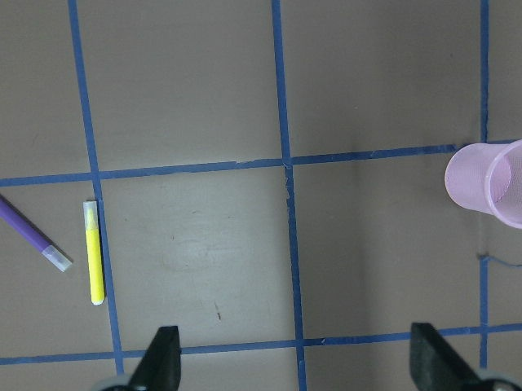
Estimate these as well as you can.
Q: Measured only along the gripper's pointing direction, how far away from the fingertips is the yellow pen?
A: 31.0 cm
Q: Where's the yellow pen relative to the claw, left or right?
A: Left
